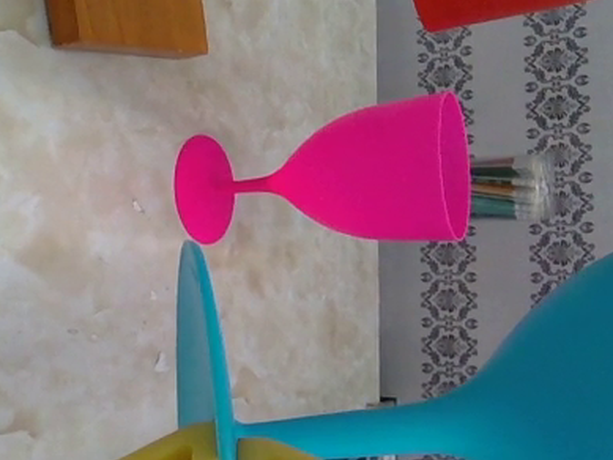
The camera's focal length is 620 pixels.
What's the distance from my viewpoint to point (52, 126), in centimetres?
29.3 centimetres
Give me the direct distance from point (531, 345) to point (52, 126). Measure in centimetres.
24.7 centimetres
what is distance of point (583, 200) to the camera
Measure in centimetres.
78.4 centimetres
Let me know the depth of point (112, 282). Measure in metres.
0.331 metres
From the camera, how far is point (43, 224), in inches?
11.2 inches
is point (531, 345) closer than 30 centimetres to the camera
yes
